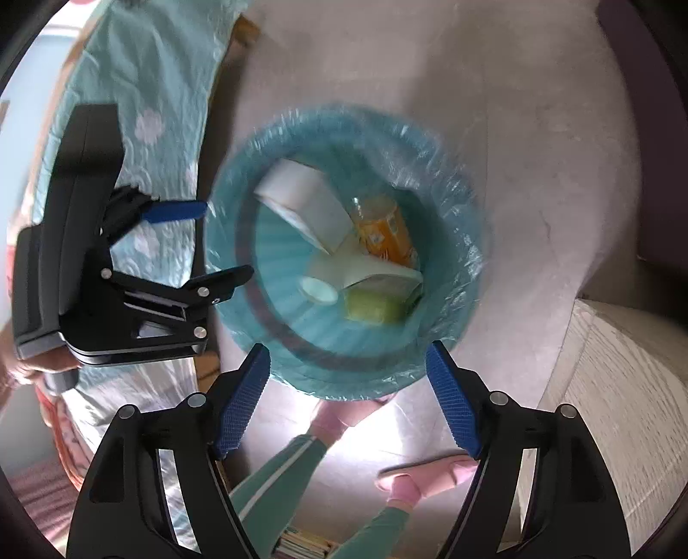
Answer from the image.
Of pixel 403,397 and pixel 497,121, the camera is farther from pixel 403,397.
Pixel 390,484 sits 19 in from the camera.
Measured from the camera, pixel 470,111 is 13 in away.
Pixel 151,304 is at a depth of 4 in.
